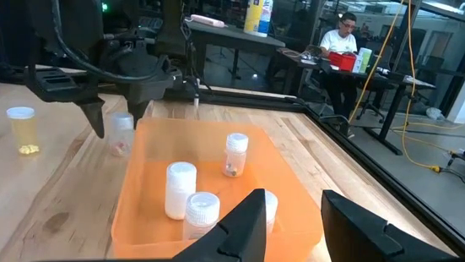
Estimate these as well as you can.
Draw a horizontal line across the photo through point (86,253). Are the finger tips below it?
No.
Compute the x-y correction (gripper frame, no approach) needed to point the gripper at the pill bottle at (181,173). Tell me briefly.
Move 0.108m to the left and 0.069m down.
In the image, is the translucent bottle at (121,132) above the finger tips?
Yes.
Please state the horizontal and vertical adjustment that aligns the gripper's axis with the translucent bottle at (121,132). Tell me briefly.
Go 0.231m to the left and 0.056m down.
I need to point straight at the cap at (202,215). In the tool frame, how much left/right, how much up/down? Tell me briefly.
Move the gripper 0.074m to the left and 0.086m down.
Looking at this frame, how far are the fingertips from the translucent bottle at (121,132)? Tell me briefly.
0.373m.
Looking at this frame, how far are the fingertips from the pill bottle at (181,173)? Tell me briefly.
0.215m.
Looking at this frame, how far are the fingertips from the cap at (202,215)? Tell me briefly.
0.163m.
